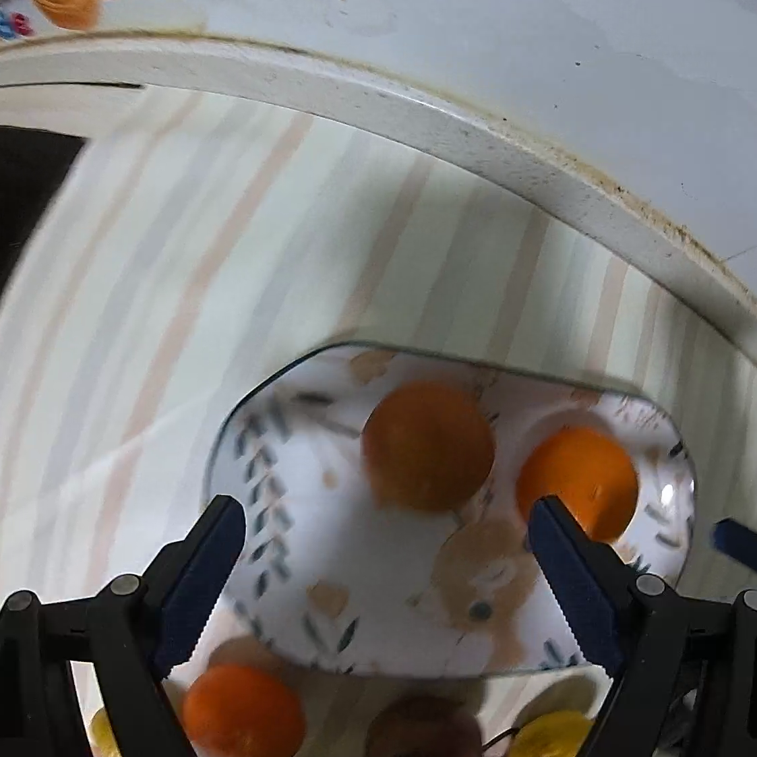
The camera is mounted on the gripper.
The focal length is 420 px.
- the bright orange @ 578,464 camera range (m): 0.17
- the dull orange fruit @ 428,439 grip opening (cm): 5
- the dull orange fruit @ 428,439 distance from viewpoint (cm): 15
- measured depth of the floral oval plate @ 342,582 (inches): 7
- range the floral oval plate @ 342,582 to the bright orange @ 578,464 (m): 0.13
